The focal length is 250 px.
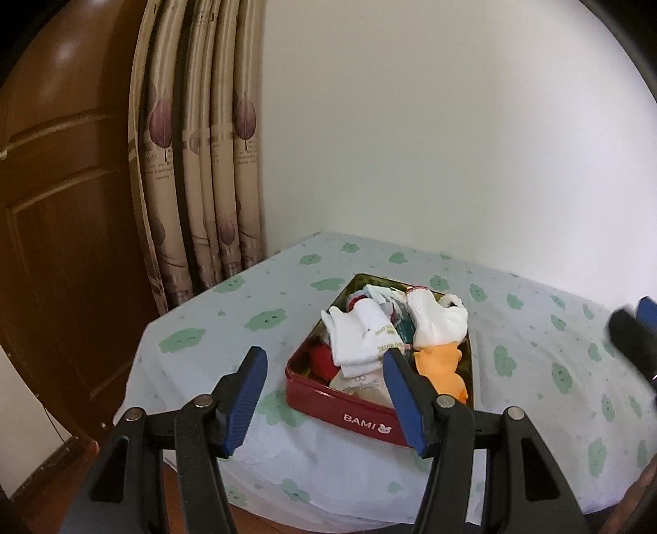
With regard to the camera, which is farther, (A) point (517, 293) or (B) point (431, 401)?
(A) point (517, 293)

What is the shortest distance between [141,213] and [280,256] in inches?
15.17

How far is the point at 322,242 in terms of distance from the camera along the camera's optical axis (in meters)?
0.67

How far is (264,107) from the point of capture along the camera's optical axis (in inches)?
26.39

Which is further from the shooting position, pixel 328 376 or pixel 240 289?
pixel 240 289

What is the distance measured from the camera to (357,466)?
0.17 meters

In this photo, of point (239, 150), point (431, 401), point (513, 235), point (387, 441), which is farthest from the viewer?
point (239, 150)

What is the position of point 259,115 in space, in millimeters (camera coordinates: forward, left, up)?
(688, 221, 557)

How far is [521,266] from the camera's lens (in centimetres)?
53.4

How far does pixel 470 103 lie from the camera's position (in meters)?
0.43

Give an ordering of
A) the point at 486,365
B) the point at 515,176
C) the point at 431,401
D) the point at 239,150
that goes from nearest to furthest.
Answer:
the point at 431,401 → the point at 486,365 → the point at 515,176 → the point at 239,150

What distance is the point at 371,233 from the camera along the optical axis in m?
0.71

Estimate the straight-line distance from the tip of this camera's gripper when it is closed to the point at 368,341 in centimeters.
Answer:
10.7

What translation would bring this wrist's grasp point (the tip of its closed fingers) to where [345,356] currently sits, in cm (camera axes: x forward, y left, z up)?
(8.2, -1.8, -3.1)

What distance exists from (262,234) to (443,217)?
0.62 metres

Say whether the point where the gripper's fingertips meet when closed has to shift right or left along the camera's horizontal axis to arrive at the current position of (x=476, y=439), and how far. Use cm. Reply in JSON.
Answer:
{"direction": "right", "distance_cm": 5.2}

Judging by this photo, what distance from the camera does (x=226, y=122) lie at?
23.92 inches

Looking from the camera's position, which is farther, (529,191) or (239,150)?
(239,150)

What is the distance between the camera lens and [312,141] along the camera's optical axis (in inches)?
26.12

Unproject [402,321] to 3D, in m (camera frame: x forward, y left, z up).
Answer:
(0.290, -0.093, -0.047)

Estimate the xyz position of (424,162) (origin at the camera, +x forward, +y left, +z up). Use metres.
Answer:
(0.556, -0.253, 0.303)

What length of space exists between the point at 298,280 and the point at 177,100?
610mm

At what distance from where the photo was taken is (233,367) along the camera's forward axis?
0.27 meters

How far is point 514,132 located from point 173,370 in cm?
82.0

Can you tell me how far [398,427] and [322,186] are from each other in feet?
2.21

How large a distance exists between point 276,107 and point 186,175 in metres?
0.36

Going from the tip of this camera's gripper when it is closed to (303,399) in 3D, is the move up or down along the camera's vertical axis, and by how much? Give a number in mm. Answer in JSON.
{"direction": "down", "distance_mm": 74}
